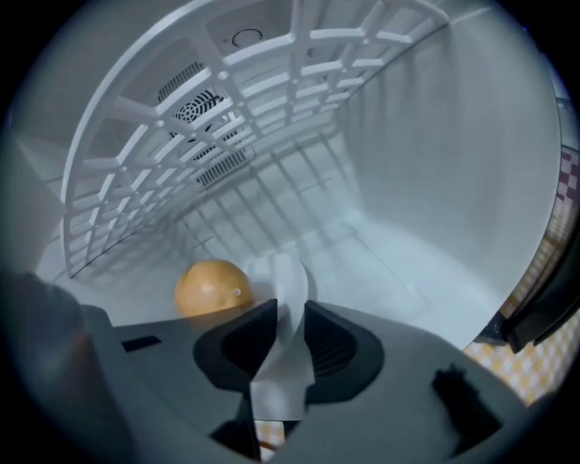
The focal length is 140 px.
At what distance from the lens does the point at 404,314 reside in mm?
76

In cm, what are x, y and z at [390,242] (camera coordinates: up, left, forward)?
(-1.3, -11.6, 14.0)

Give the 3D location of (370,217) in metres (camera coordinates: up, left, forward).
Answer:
(0.019, -0.116, 0.185)

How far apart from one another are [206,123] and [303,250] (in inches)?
7.29

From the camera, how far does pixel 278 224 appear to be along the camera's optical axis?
20.7 centimetres

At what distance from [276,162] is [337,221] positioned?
0.13 meters

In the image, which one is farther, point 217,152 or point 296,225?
point 296,225

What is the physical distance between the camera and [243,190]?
18.3 centimetres

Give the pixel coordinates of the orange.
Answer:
(209, 287)

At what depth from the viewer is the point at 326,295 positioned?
0.425 feet

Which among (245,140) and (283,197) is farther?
(283,197)

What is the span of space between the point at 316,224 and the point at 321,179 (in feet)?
0.22

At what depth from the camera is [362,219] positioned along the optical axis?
194mm

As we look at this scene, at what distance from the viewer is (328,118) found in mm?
148

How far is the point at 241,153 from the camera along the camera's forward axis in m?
0.16

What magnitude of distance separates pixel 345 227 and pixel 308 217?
0.06 m

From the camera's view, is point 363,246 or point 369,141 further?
point 363,246

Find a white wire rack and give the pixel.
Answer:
(236, 108)

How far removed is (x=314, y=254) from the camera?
0.19 meters
